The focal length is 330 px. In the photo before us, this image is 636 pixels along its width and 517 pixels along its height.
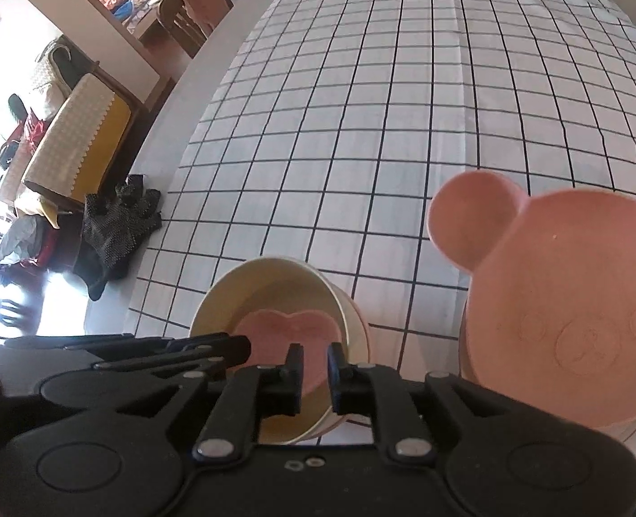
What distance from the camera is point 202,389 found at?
0.267 ft

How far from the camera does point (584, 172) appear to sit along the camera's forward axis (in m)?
0.231

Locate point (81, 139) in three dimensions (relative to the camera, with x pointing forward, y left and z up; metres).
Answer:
(1.425, 1.300, 0.672)

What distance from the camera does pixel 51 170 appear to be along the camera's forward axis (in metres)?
1.294

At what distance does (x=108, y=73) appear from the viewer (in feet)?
5.040

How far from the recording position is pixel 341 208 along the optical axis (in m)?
0.301

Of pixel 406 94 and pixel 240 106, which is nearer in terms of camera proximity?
pixel 406 94

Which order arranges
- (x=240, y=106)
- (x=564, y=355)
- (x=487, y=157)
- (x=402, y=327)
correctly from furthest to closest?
(x=240, y=106) → (x=487, y=157) → (x=402, y=327) → (x=564, y=355)

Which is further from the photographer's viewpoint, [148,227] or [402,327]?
[148,227]

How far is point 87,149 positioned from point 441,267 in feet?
6.398

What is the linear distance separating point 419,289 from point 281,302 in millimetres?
114

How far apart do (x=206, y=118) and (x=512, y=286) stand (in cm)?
42.7

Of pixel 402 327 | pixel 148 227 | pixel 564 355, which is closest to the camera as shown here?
pixel 564 355

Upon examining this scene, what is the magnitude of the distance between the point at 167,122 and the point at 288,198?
0.976 feet

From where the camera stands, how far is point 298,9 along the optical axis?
1.560 feet

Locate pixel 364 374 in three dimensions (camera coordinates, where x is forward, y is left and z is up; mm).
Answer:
(96, -14, -35)

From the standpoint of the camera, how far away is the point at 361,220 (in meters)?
0.290

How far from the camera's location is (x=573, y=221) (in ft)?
0.593

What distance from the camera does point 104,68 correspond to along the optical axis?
1.501m

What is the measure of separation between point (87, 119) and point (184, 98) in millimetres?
1518

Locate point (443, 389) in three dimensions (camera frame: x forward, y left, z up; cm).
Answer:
(7.8, -3.3, -3.4)

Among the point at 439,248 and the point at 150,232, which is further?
the point at 150,232

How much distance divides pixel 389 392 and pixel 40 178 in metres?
1.902
